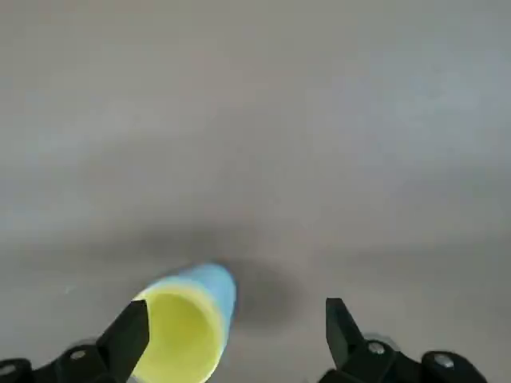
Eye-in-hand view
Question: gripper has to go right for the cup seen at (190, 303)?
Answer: No

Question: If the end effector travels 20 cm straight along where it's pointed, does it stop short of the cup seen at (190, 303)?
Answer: No

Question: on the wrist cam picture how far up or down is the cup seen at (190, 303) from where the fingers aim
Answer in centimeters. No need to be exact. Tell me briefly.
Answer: 4 cm down in the wrist view.

